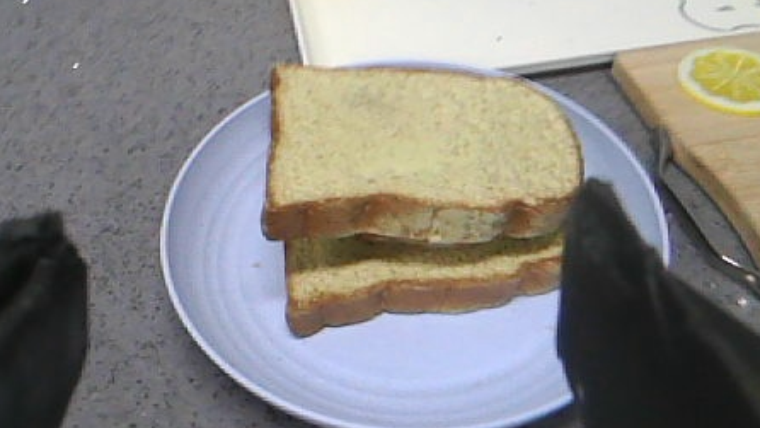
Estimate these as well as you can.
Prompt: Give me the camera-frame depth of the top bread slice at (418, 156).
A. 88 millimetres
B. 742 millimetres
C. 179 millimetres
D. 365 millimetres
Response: D.

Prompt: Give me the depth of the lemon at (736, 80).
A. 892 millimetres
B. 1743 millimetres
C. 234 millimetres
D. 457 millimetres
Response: D.

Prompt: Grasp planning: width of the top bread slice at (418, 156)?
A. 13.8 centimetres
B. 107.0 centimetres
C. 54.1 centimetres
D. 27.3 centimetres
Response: A.

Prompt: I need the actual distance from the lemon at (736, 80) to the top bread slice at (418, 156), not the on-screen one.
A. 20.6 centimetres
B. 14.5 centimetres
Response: A.

